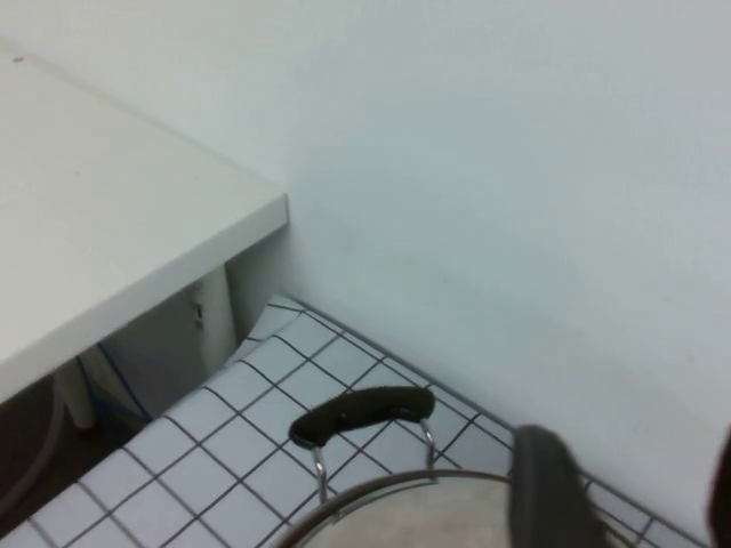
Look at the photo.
<question>Roughly how far is the spot at (x=356, y=323) from the white shelf at pixel (x=104, y=228) in the actual scene, in cm?</question>
<answer>23.5 centimeters.</answer>
<question>Would you say the white shelf at pixel (x=104, y=228) lies more than 40 centimeters from where the camera is? True or false?</question>
<answer>True.</answer>
<question>Does the spot at (x=424, y=258) lie farther from the camera than the spot at (x=82, y=522)? True or false?</question>
<answer>True.</answer>
<question>How far off is the spot at (x=535, y=126) from whoever took this picture, in cm?</question>
<answer>42.7 centimeters.</answer>
<question>What is the Euclidean distance between the spot at (x=525, y=338) and the spot at (x=621, y=426), in cm?</question>
<answer>9.0 centimeters.</answer>
<question>How far away from the viewer does the spot at (x=648, y=331) sit, in cm?</question>
<answer>44.6 centimeters.</answer>
